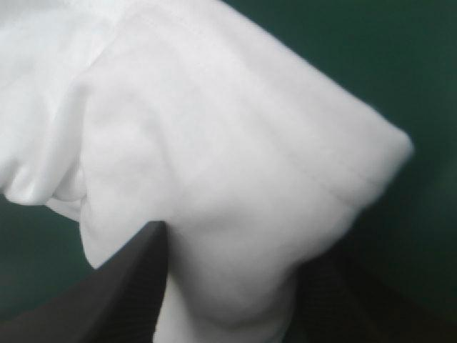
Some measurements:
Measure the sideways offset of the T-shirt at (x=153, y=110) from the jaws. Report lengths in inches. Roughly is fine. 1 in to the left
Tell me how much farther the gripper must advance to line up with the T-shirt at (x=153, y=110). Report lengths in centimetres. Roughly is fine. about 2 cm
